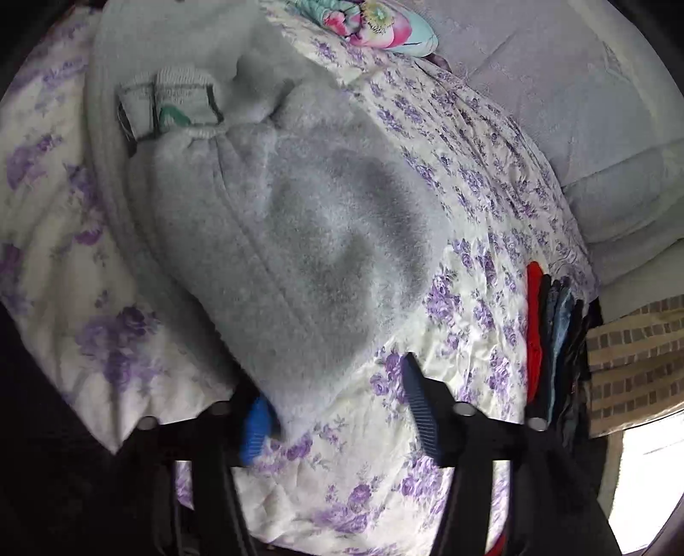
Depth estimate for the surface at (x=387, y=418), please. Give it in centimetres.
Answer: 16.2
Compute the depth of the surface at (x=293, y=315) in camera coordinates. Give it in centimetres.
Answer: 10.0
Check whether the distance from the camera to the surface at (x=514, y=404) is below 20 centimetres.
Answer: no
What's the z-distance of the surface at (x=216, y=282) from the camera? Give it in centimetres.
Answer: 9.4
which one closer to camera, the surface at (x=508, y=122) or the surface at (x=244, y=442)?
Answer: surface at (x=244, y=442)
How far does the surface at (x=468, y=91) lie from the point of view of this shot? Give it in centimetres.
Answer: 51.4
